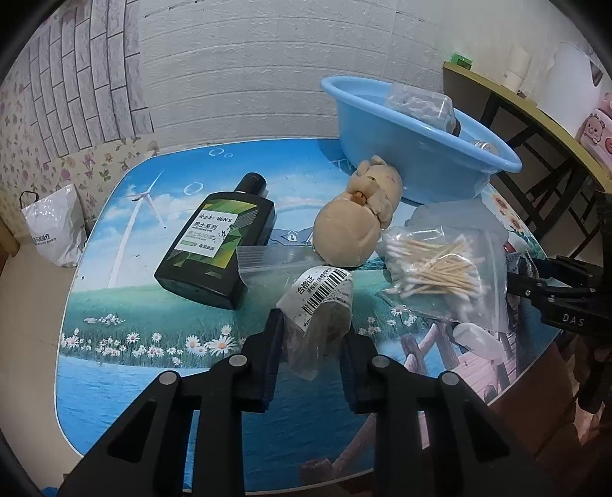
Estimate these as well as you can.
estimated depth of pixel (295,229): 19.1 centimetres
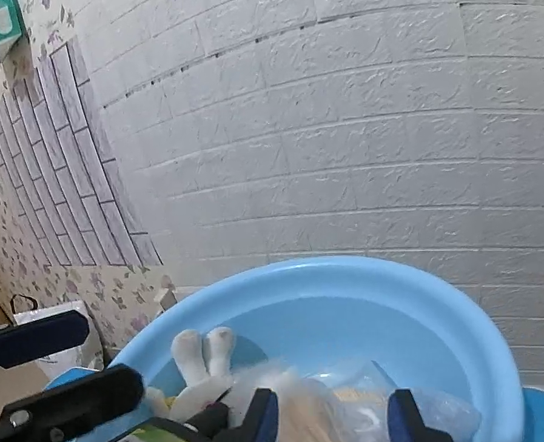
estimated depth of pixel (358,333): 26.2 centimetres
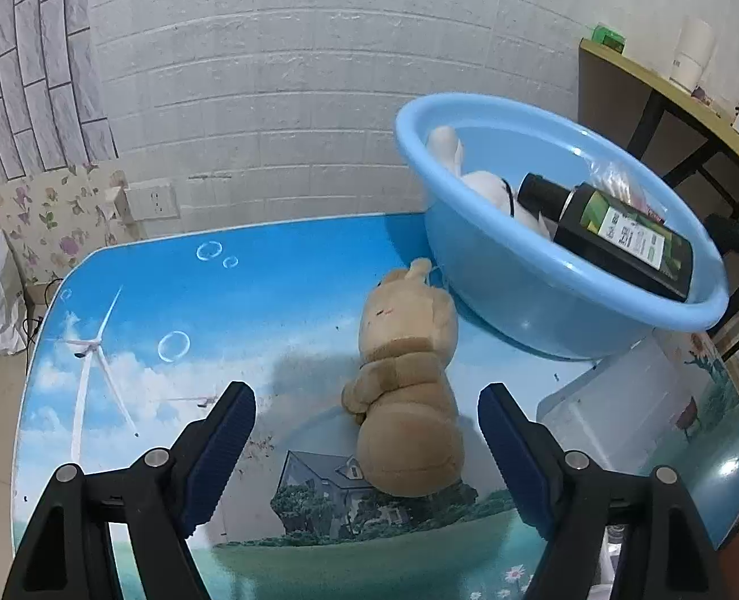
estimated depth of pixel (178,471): 6.6 centimetres
